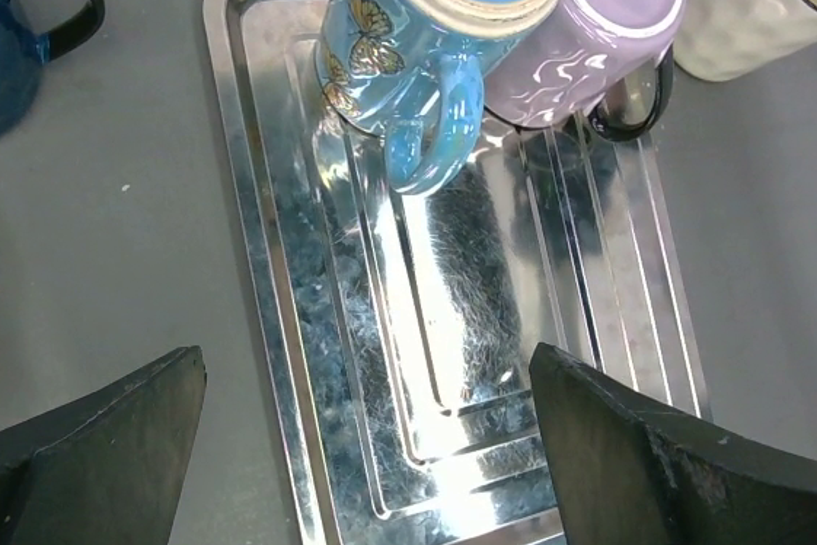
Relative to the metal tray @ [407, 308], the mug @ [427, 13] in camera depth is closer.
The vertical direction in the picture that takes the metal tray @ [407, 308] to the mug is up.
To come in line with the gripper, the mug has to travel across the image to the left.
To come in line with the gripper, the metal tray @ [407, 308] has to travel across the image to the left.
